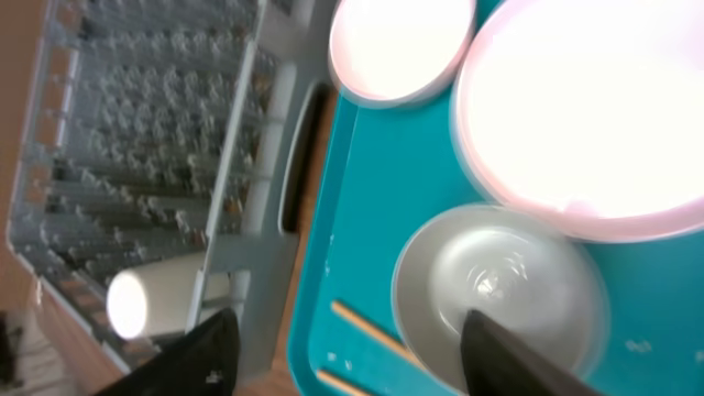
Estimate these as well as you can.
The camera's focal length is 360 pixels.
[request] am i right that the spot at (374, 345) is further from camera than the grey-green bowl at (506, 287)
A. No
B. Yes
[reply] B
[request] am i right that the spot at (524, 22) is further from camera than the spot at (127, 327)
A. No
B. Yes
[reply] A
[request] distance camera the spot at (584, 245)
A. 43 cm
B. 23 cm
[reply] B
